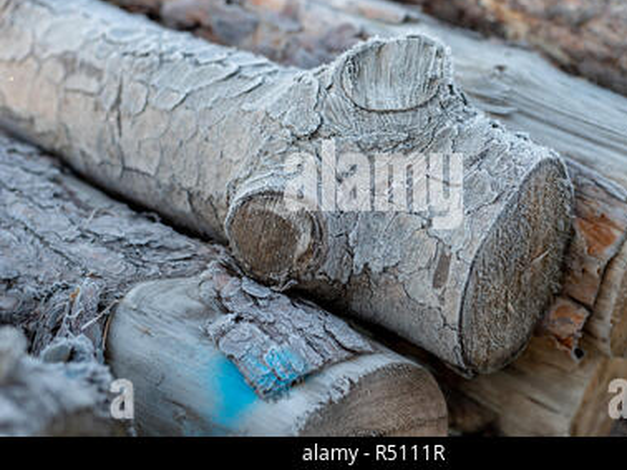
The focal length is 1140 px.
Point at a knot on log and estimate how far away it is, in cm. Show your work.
Position in the image: (390, 93)
Edge pixels: (317, 105), (453, 83)
Apparent size = sqrt((453 - 317)^2 + (105 - 83)^2) = 138 px
Actual size ≈ 10.0 cm
Distance from the camera = focal length * actual size / apparent size = 1140 * 10.0 / 138 = 82.6 cm
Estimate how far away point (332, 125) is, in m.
0.83
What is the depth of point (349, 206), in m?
0.81
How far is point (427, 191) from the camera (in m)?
0.80
